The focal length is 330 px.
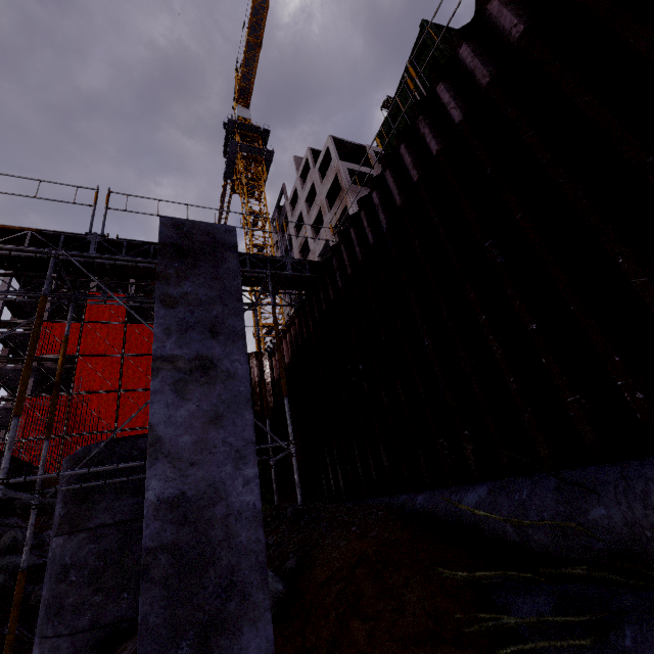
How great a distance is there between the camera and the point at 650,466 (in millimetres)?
2254

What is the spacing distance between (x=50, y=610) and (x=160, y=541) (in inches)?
272

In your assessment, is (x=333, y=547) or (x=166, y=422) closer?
(x=166, y=422)

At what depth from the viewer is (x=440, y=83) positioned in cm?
488

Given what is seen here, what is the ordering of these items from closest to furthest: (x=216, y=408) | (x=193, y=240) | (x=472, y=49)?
(x=216, y=408) → (x=193, y=240) → (x=472, y=49)

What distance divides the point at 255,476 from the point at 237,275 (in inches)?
59.4

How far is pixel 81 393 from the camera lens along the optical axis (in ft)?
105

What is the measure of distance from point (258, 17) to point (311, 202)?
80.2 feet

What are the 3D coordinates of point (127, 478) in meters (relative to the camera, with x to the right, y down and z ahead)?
(-3.66, 2.78, 5.98)

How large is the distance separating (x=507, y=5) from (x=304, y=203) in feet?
114

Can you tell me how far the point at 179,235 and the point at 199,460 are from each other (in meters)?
1.72

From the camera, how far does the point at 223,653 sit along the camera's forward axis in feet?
5.08

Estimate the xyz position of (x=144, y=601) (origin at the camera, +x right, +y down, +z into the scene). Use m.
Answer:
(-0.85, 1.29, 1.53)

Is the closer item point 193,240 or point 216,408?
point 216,408

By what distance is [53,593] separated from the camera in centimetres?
583

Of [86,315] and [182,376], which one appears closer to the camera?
[182,376]

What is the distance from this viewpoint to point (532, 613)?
2.28 m

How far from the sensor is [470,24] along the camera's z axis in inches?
180

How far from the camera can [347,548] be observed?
12.5 feet

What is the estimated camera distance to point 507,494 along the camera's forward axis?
3.11 m

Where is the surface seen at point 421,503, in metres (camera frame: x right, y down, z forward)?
(1.20, 2.24, 4.16)

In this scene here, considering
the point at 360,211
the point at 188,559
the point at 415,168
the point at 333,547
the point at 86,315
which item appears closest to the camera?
the point at 188,559

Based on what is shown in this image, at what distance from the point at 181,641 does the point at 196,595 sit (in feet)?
0.55
